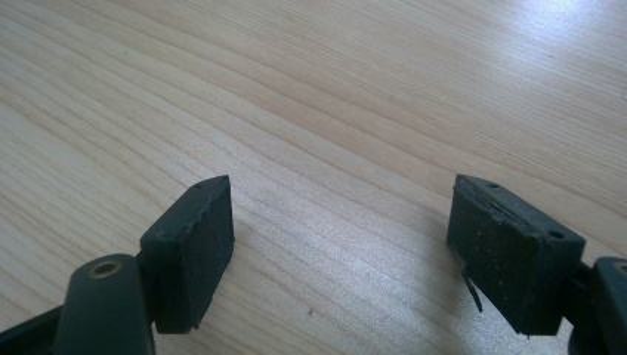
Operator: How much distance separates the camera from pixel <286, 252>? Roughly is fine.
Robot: I'd estimate 10 centimetres.
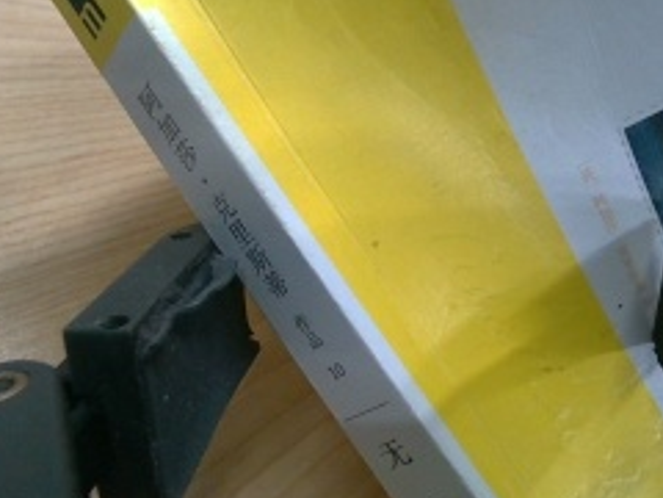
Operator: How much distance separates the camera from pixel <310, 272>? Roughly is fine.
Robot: I'd estimate 8 centimetres.
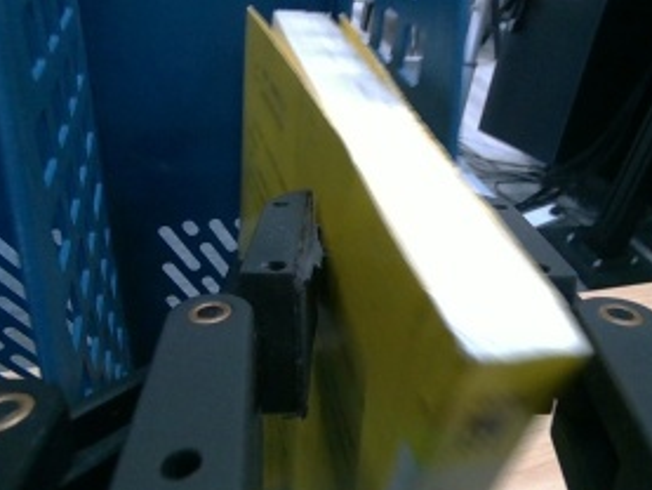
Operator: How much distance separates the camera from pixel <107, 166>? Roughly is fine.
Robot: I'd estimate 19 centimetres.
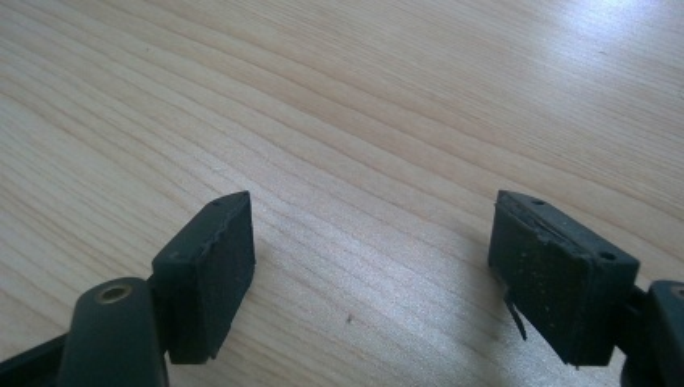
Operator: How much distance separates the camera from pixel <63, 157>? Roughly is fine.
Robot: I'd estimate 13 centimetres.
